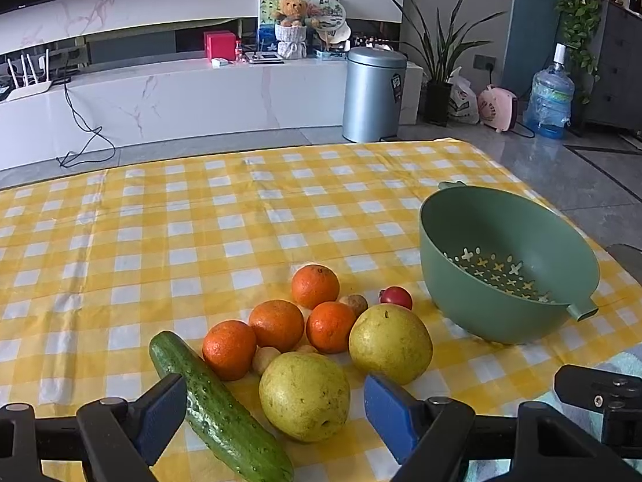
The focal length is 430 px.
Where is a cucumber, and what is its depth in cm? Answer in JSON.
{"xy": [221, 410], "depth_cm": 28.5}
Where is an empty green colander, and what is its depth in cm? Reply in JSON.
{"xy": [507, 271], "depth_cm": 46.3}
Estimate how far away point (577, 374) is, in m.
0.17
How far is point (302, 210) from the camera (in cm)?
55.5
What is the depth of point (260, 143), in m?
1.76
